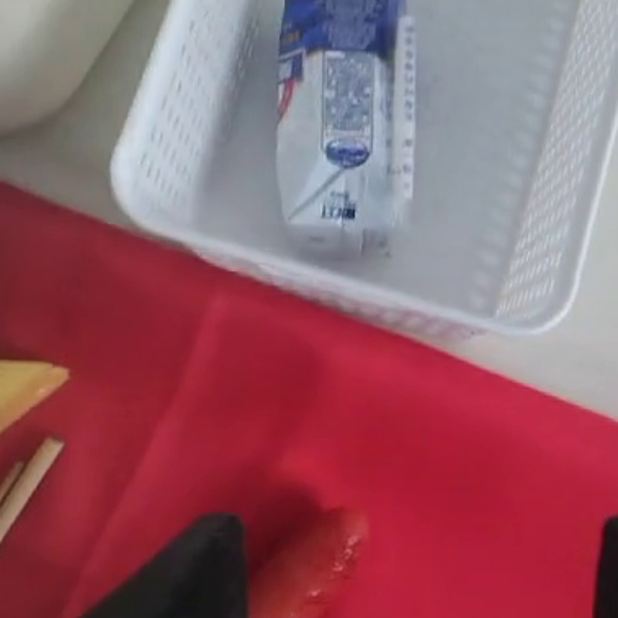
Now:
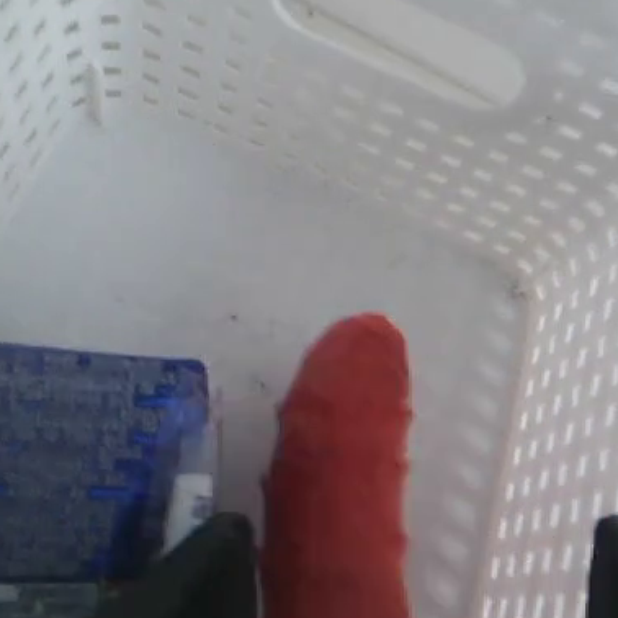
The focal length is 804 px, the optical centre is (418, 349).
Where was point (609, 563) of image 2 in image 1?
on the gripper
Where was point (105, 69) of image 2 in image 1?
out of view
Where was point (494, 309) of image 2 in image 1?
out of view
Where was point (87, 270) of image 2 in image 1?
out of view
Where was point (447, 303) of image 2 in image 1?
out of view
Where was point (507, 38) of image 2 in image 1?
out of view
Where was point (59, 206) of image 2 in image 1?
out of view
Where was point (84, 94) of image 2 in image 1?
out of view
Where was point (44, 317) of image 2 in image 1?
out of view
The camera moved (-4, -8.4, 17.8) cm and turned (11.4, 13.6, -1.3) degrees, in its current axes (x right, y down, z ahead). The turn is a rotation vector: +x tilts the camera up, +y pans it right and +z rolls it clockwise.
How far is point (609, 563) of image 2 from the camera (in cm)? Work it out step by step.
Same point in image 1: it moves with the camera, so can't triangulate
Depth by eye ≈ 11.0 cm
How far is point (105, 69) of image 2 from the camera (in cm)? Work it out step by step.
Same point in image 1: out of view, so can't triangulate
Depth by eye ≈ 18.5 cm
